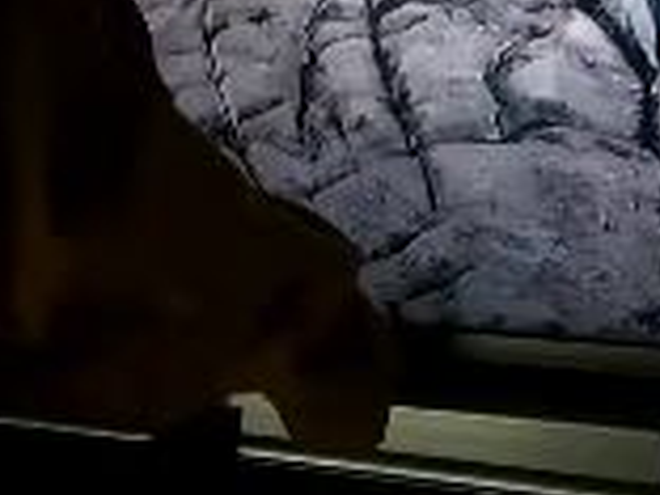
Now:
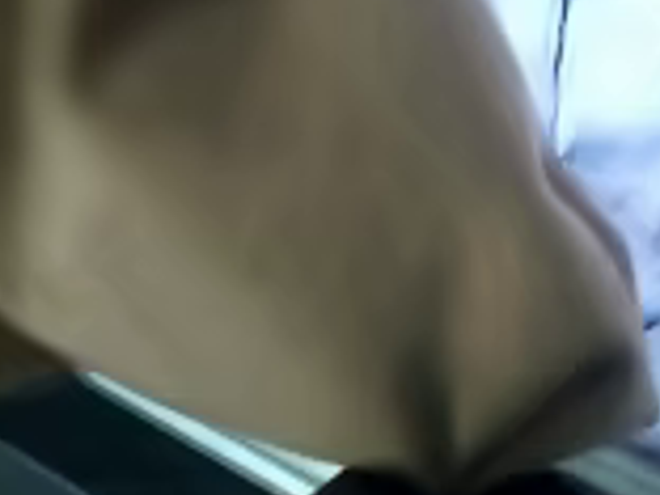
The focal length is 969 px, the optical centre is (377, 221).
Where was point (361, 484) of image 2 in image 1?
on the gripper
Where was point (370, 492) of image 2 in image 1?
on the gripper
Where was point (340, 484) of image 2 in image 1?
on the gripper
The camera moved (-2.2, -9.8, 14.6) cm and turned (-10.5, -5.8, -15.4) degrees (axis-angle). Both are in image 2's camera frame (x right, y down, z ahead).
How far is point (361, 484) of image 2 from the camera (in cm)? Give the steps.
Same point in image 1: it moves with the camera, so can't triangulate
Estimated depth ~ 12.6 cm
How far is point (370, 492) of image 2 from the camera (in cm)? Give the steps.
Same point in image 1: it moves with the camera, so can't triangulate
Estimated depth ~ 12.3 cm
